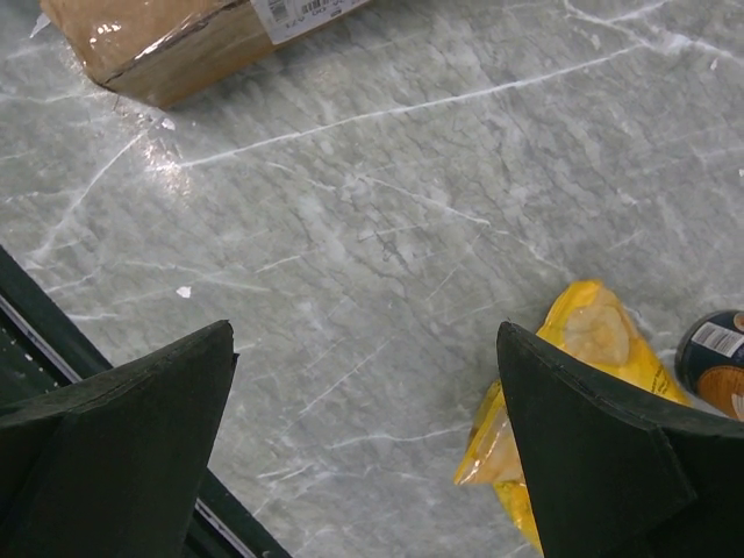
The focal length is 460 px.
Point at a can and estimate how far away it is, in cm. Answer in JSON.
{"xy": [714, 363], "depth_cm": 30.8}
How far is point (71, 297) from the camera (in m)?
0.30
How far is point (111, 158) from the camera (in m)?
0.28
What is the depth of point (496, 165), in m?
0.30
